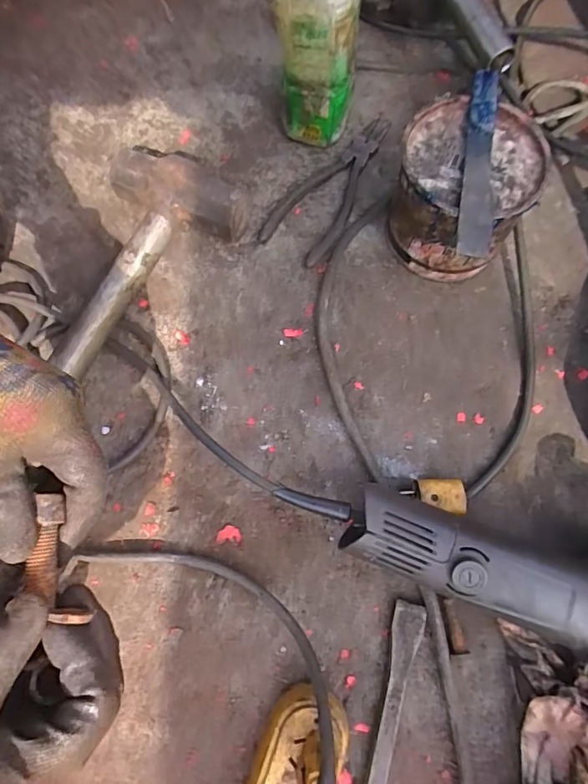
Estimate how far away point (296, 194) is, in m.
0.501
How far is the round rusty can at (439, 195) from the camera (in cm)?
44.2
